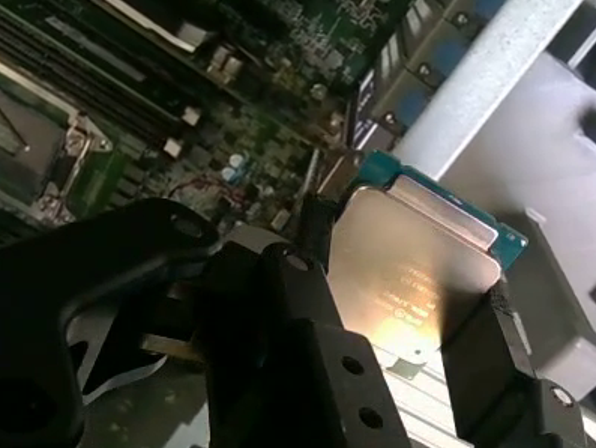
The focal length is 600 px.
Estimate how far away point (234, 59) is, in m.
0.249
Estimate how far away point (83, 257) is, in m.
0.087
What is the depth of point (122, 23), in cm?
29.5
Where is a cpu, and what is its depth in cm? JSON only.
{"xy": [422, 271], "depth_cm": 14.6}
